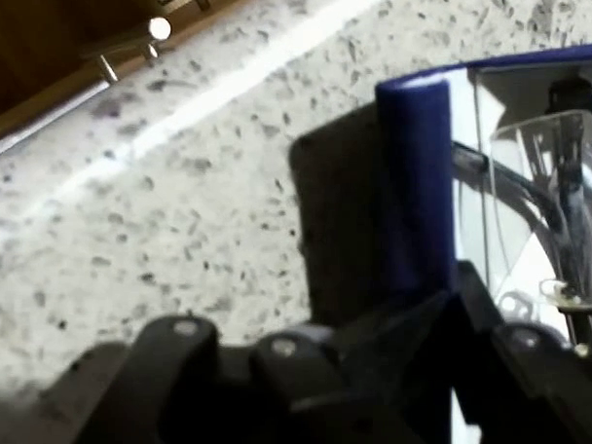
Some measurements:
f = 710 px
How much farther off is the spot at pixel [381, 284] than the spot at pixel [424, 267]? 3.9 centimeters
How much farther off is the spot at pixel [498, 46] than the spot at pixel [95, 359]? 3.7 centimeters
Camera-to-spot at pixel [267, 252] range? 18.5 centimeters
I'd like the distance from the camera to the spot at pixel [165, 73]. 17.4 centimeters
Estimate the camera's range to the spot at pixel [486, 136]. 19.5 centimeters
